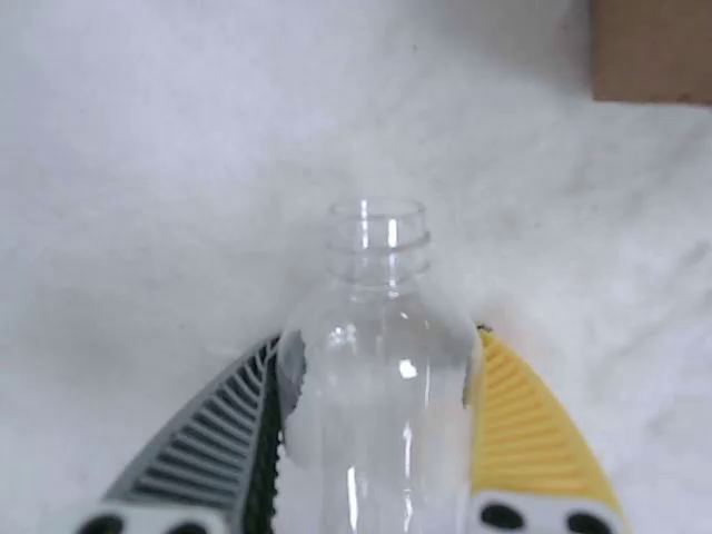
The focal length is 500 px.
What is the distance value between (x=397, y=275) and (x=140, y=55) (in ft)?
0.254

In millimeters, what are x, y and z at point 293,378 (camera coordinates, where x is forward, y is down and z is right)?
(128, 28, -16)

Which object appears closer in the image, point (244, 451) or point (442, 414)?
point (244, 451)

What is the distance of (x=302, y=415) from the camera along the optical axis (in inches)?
5.03

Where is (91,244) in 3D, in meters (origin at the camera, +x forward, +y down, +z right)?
(0.121, -0.006, -0.064)

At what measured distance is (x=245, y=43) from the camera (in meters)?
0.107

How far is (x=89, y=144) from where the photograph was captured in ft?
0.373

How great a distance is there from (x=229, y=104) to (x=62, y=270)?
0.192ft

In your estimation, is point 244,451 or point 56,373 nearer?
point 244,451

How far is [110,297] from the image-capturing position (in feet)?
0.410

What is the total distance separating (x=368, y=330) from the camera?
129 mm

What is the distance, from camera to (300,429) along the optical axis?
129 mm

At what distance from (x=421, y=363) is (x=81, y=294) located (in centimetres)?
8.6

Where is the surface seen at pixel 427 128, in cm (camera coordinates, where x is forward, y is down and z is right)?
(11.1, -3.1, 1.6)

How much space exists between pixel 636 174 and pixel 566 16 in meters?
0.038

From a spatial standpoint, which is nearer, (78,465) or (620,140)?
(620,140)

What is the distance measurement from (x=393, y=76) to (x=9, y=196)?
0.305ft

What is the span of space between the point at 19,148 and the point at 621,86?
0.128m

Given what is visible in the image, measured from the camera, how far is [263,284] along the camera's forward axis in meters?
0.123

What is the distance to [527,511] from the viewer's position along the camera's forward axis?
86mm

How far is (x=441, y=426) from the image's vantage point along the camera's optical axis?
13.0cm
